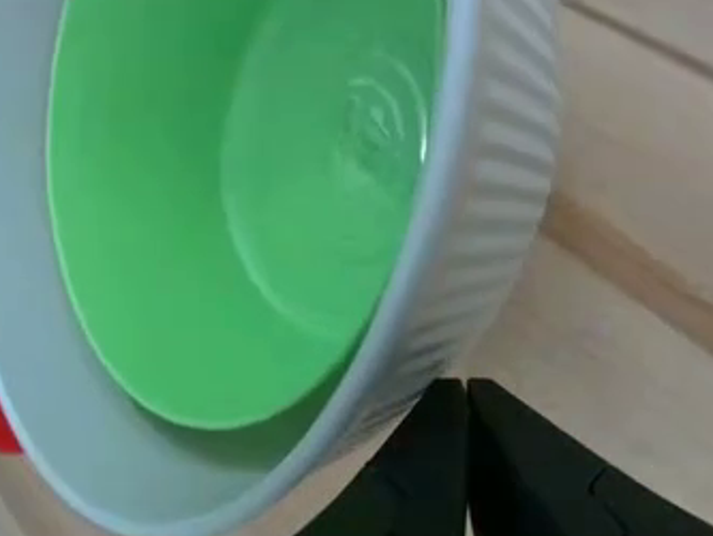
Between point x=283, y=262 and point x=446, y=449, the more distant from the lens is point x=283, y=262.
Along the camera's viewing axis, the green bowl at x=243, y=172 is 17.1 cm out.
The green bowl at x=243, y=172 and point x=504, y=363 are 7.7 cm apart.
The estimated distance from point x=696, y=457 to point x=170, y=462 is 10.4 cm.
